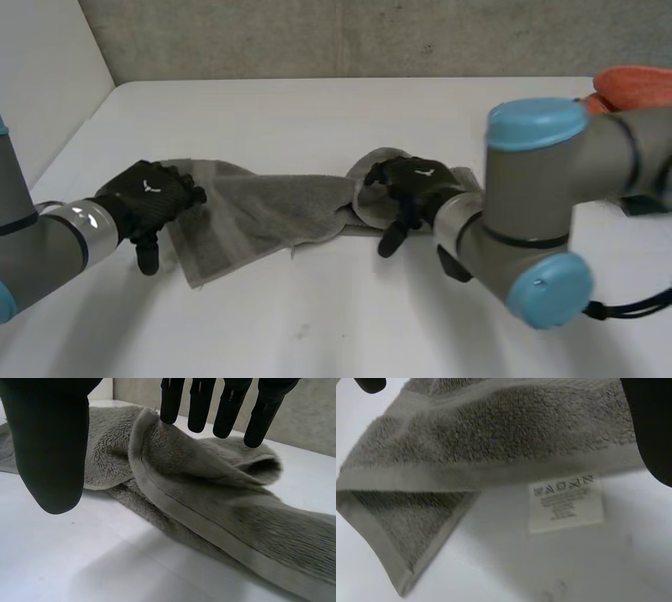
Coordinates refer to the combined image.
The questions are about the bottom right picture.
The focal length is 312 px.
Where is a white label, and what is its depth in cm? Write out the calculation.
Position in the image: (566, 503)
Opposite edges: (531, 508), (601, 498)
Size in the image = sqrt((601 - 531)^2 + (508 - 498)^2) = 71 px
Real size: about 4.3 cm
Distance = focal length * real size / size in the image = 312 * 4.3 / 71 = 18.9 cm
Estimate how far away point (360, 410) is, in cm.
45.7
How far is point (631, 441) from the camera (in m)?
0.170
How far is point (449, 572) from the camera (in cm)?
20.7
